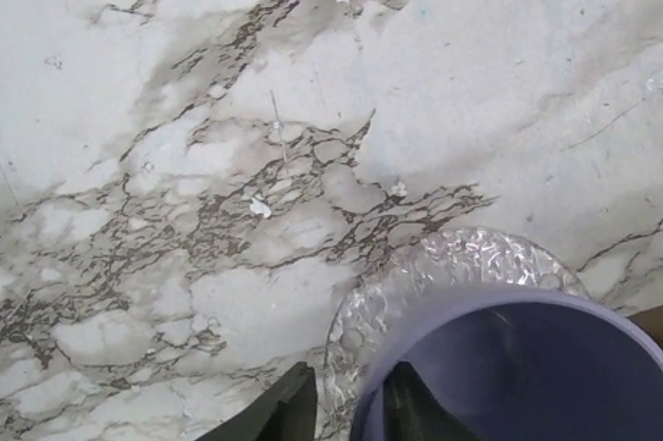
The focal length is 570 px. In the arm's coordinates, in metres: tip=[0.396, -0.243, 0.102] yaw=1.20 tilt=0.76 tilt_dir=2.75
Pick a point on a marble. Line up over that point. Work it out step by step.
Marble: at (170, 147)
Where the gripper would land: (352, 325)
Error right in the image ≈ -0.070 m
Error up in the image ≈ 0.070 m
Image right, in the arm's axes = (cos(yaw), sin(yaw)) = (cos(1.20), sin(1.20)) = (0.362, 0.932)
Image up, in the arm's axes = (-sin(yaw), cos(yaw)) = (-0.932, 0.362)
Move = error right × image right + error up × image up = -0.070 × (0.362, 0.932) + 0.070 × (-0.932, 0.362) = (-0.091, -0.040) m
Target = tip + move = (0.396, -0.243) + (-0.091, -0.040) = (0.305, -0.283) m
Length of the move = √((-0.091)² + (-0.040)²) = 0.099 m
Lined up already (within 0.02 m)? 0.099 ≥ 0.02, so no
